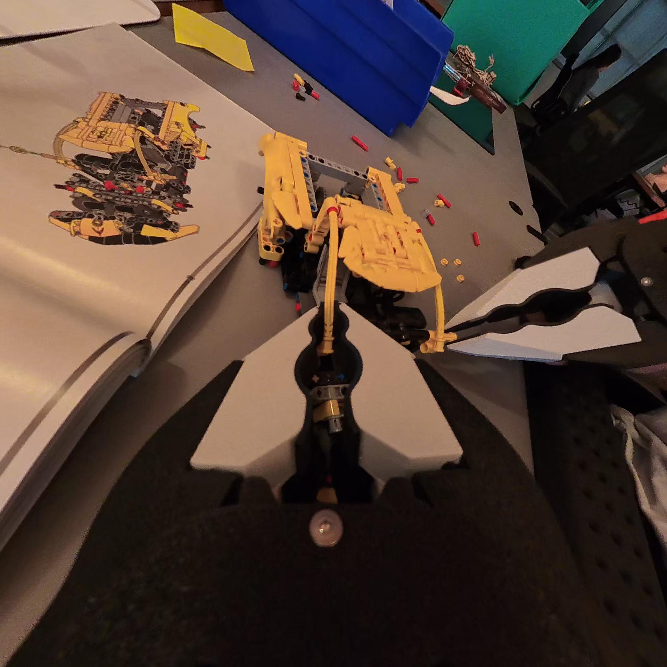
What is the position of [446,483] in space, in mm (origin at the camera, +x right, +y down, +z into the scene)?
(24, 32, 61)

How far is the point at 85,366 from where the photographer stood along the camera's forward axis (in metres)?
0.095

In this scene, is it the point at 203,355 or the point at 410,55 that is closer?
the point at 203,355

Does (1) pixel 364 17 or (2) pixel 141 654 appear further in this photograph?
(1) pixel 364 17

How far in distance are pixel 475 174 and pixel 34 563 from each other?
654 millimetres

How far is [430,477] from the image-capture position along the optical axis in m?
0.062

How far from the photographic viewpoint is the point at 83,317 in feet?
0.363

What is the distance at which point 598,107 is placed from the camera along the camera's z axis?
3.310ft

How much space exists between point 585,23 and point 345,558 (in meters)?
6.776

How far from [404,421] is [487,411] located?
0.200 m

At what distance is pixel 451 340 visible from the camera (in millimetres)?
191

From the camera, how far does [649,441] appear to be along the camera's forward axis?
26.9cm

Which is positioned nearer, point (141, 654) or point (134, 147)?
point (141, 654)

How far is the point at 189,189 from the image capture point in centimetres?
19.6

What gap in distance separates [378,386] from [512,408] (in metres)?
0.228

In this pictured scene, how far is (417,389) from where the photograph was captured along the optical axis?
8.4 centimetres

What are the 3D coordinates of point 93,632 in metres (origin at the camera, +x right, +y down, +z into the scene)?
(-0.033, 0.042, 0.039)

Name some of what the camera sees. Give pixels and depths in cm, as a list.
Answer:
- green bin (523, 43): 91.9 cm
- blue bin (343, 54): 34.9 cm
- open instruction booklet (108, 252): 13.7 cm
